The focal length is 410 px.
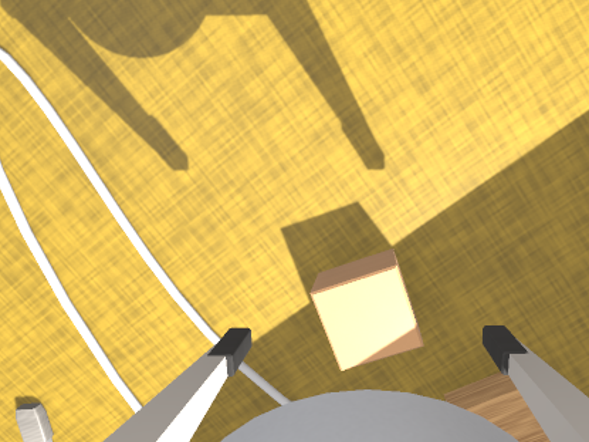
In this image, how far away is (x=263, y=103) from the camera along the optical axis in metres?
0.211

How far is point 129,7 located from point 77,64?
0.038 metres

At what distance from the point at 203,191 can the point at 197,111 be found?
3.9 cm

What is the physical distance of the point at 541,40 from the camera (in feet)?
0.596

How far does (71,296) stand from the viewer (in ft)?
0.818

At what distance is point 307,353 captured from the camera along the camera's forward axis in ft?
0.751

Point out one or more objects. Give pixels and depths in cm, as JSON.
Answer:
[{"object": "USB stick", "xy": [36, 429], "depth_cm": 26.1}, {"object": "block", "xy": [366, 310], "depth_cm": 18.3}]

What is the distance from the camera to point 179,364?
24.5 centimetres

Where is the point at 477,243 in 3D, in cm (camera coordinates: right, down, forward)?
(9.7, 1.2, 20.1)

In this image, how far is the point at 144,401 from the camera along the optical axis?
25.3 centimetres

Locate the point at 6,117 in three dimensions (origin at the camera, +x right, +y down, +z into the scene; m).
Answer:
(-0.141, -0.050, 0.237)

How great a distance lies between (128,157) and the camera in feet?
0.751

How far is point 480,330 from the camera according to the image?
0.208 metres
